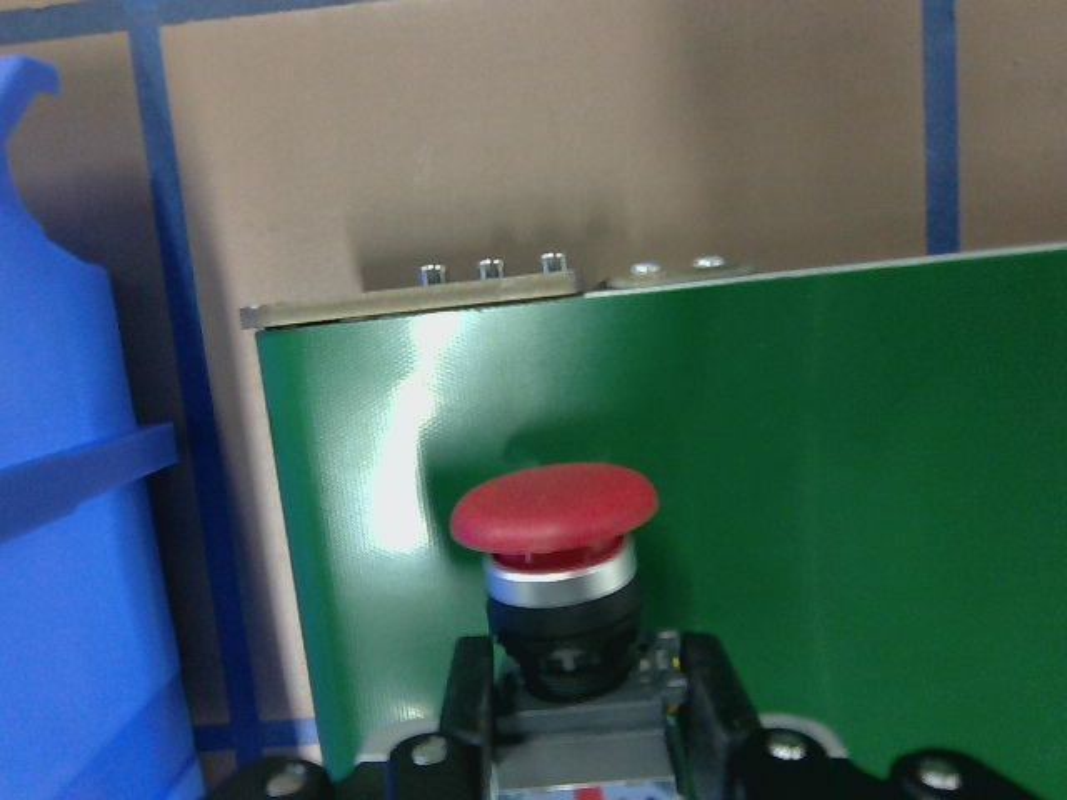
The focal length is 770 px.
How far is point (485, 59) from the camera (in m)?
0.236
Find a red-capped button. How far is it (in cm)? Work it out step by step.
Pixel: (561, 507)
Edges: (453, 513), (655, 506)
Apparent span = sqrt((655 - 453)^2 + (513 - 506)^2) = 202 px
Real span: about 3.7 cm
Distance from the camera = focal length * real span / apparent span = 770 * 3.7 / 202 = 14.1 cm
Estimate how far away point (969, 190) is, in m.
0.236
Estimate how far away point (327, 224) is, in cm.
24.5
